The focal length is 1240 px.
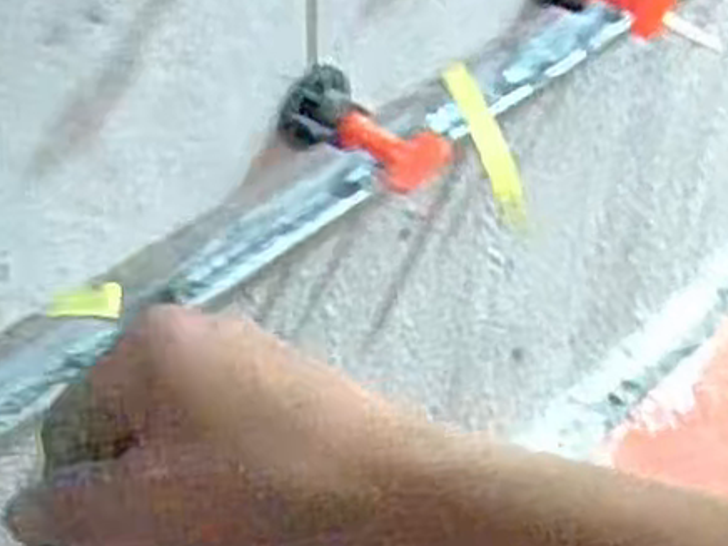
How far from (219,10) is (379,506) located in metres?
0.175

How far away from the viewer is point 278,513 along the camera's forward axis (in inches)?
12.92

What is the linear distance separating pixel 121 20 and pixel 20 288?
90mm

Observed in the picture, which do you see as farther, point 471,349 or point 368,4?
point 471,349

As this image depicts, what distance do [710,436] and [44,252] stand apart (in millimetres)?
598

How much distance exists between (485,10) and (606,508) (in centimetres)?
27.3

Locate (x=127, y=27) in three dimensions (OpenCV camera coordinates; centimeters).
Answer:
(-7.1, -7.4, 37.2)

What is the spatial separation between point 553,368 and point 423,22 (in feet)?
1.252

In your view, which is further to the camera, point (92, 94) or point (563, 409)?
point (563, 409)

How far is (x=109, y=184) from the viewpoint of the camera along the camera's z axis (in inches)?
15.68

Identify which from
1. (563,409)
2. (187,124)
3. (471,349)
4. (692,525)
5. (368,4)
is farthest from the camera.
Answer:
(563,409)

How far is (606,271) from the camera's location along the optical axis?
2.684 feet

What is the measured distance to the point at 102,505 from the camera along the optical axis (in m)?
0.342

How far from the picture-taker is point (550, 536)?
0.306m

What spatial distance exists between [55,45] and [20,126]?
0.026 meters

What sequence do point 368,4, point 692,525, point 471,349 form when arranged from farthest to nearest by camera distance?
point 471,349
point 368,4
point 692,525

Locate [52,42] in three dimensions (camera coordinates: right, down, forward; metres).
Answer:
(-0.090, -0.066, 0.355)

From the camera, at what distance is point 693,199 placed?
869mm

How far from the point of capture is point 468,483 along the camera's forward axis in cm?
31.2

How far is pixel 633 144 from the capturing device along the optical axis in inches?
29.76

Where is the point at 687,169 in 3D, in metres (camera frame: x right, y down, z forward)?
(0.218, -0.070, 0.840)

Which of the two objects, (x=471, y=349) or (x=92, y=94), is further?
(x=471, y=349)

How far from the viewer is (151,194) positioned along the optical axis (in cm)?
41.5
